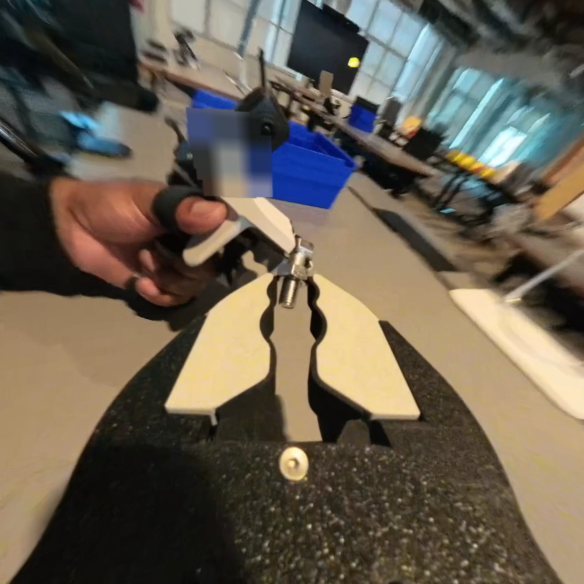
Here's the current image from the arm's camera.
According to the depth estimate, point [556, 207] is 0.40 m from the camera.
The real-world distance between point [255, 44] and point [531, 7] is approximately 4.63 m.
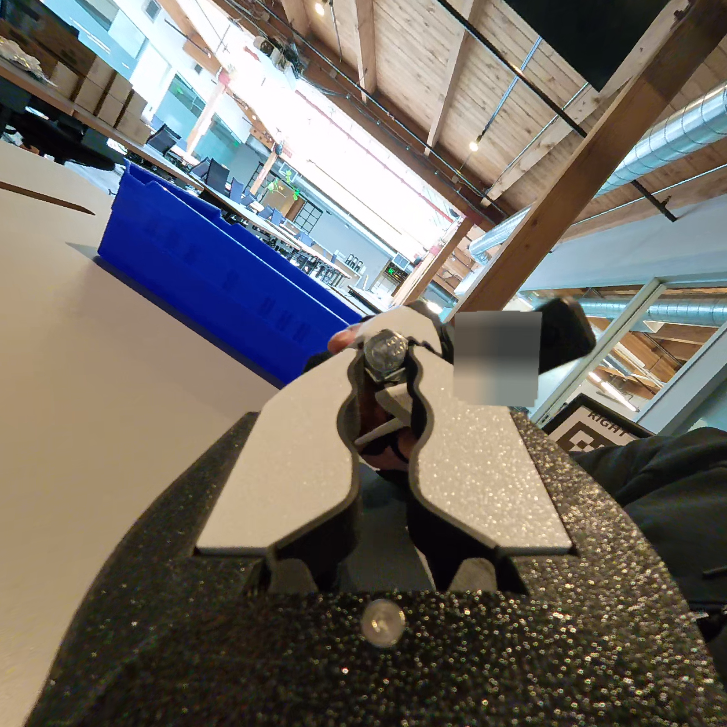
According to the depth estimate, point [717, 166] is 2.82 m from the camera.
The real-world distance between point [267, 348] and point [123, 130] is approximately 2.82 m.
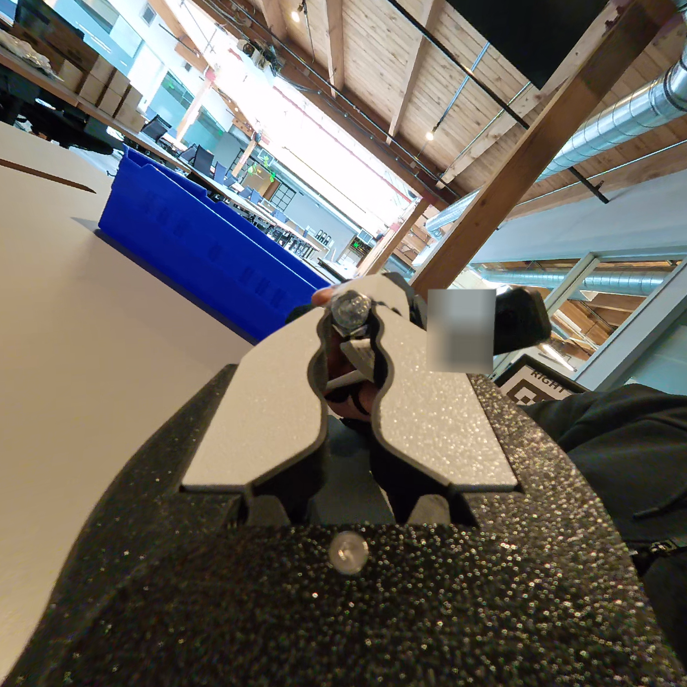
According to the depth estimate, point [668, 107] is 1.60 m from the camera.
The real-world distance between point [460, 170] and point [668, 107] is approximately 3.57 m.
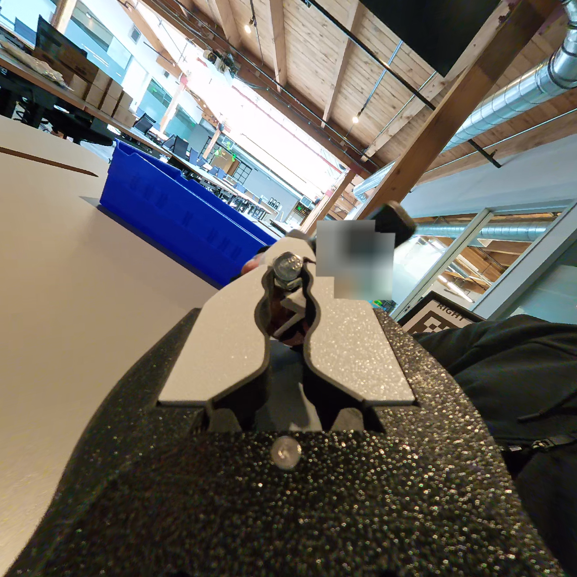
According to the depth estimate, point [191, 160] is 4.75 m from the camera.
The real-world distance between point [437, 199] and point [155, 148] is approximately 4.13 m.
